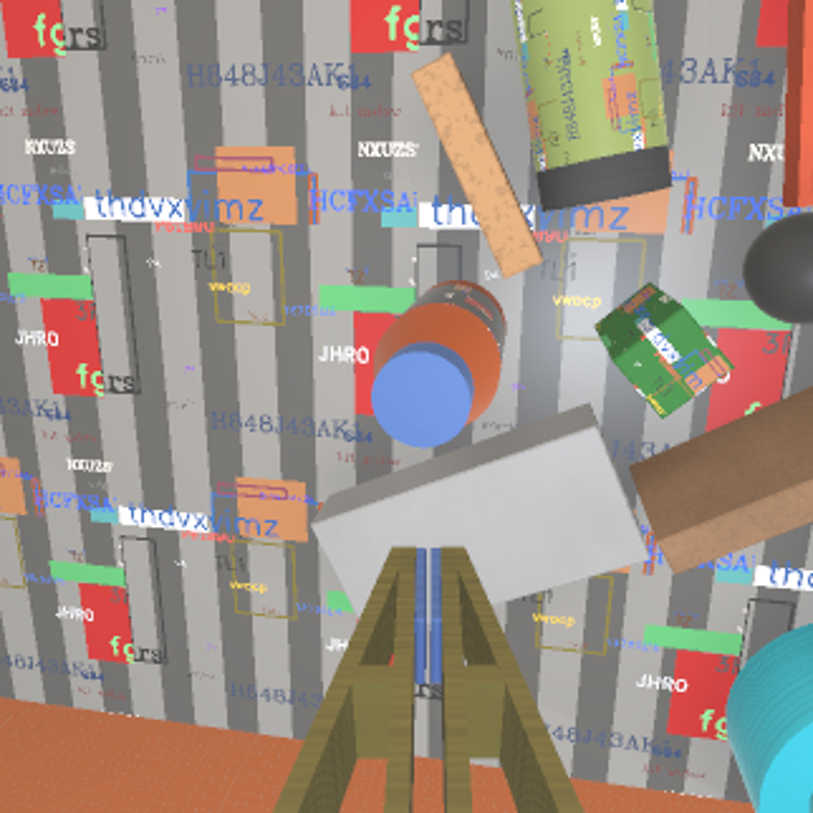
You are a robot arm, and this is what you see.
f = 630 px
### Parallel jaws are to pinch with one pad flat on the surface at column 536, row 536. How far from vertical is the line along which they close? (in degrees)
0

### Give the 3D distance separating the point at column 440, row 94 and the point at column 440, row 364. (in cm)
10.4

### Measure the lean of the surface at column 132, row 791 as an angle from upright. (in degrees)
0

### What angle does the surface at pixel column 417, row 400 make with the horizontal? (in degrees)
0

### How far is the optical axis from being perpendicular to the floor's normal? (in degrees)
68

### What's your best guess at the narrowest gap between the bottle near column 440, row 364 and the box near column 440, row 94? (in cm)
1.4

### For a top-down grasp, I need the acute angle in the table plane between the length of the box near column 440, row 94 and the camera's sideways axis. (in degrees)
63

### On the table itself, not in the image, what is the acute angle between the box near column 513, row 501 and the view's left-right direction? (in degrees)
25

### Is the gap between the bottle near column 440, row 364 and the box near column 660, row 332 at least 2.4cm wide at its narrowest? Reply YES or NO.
YES.

